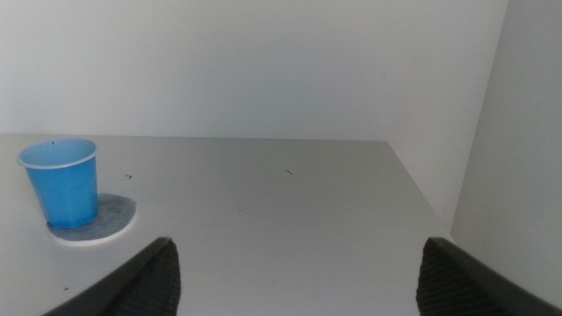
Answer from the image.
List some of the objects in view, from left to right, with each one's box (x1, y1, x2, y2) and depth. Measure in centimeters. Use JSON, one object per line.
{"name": "blue plastic cup", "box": [18, 139, 97, 228], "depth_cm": 38.4}
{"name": "gray round disc", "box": [47, 193, 136, 245], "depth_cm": 44.3}

